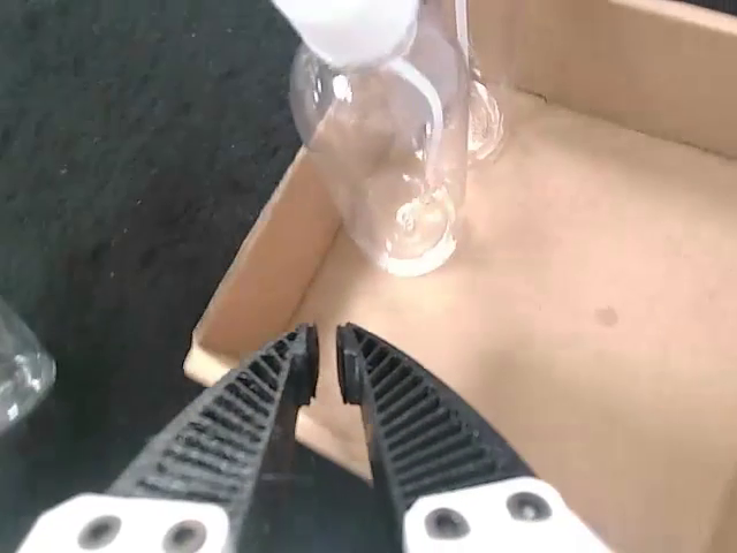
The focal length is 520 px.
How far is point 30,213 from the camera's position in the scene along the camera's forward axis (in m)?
0.230

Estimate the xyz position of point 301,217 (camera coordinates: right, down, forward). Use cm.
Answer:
(-2.1, -1.9, 18.1)

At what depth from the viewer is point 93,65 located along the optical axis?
248 millimetres

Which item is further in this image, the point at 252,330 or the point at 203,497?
the point at 252,330

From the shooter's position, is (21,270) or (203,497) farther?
(21,270)

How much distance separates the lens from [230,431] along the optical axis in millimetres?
96

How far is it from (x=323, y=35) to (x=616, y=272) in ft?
0.441

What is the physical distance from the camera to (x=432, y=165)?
0.456 ft

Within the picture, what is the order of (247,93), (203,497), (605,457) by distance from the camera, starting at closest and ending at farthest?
1. (203,497)
2. (605,457)
3. (247,93)

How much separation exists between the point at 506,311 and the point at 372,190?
0.073 m

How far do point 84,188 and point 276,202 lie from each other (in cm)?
11.3

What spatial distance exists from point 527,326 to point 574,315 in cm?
1.6

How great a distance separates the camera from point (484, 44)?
0.631 feet

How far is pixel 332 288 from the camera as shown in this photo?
0.198 metres

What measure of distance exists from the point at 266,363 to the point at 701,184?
0.538 ft

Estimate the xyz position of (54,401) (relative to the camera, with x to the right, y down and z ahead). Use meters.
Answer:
(-0.118, 0.050, 0.202)

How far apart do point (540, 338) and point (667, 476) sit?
0.055 metres

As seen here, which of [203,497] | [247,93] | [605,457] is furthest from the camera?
[247,93]

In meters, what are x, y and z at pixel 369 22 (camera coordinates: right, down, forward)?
(0.001, -0.045, 0.095)

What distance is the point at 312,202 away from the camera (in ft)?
0.602

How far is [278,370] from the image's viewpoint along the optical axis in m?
0.117

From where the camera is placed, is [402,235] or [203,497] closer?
[203,497]

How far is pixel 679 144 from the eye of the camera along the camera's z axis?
190 millimetres
